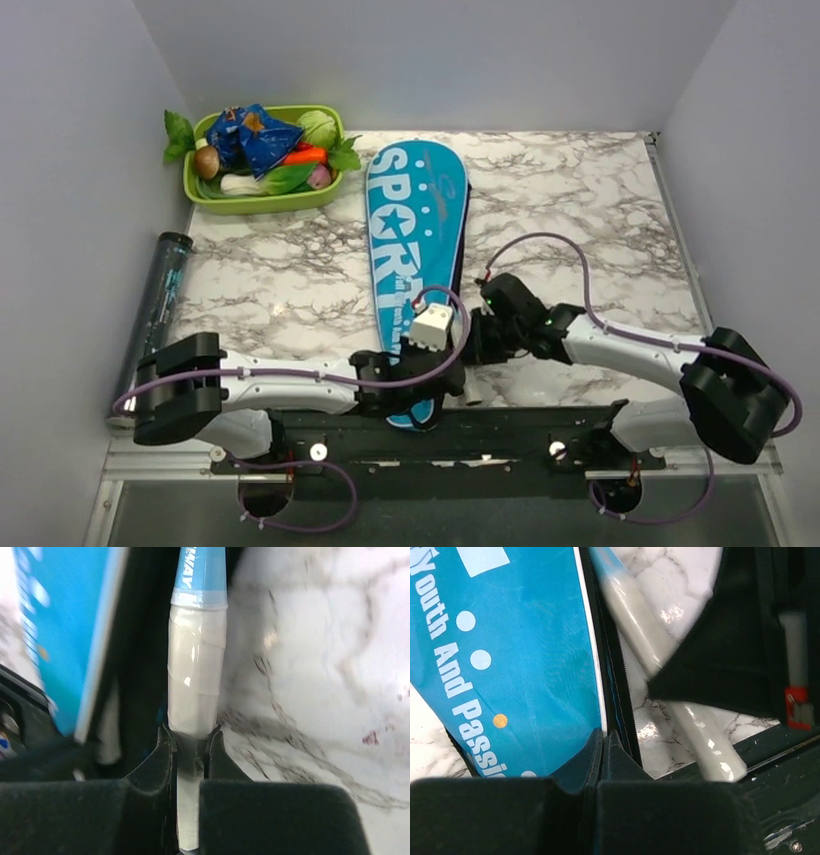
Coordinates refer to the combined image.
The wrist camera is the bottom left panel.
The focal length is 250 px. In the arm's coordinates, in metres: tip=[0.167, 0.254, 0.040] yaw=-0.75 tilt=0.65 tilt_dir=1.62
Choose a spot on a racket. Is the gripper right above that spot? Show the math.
Racket: pixel (195, 668)
Going straight down, the gripper lands at: (217, 715)
Gap right in the image: about 0.013 m (measured parallel to the ground, though from here the point appears left of the landing spot)
Gap up in the image: about 0.048 m
Image right, in the arm's axes = (cos(yaw), sin(yaw)) = (cos(-0.75), sin(-0.75)) = (0.732, -0.682)
Image up, in the arm's axes = (-sin(yaw), cos(yaw)) = (0.682, 0.732)
Move = gap right * image right + gap up * image up = 0.013 * (0.732, -0.682) + 0.048 * (0.682, 0.732) = (0.042, 0.026) m
Target = tip + move = (0.167, 0.254) + (0.042, 0.026) = (0.209, 0.280) m
Distance to move = sqrt(0.042^2 + 0.026^2) = 0.049 m
Lined up (within 0.02 m)? 0.049 >= 0.02, so no
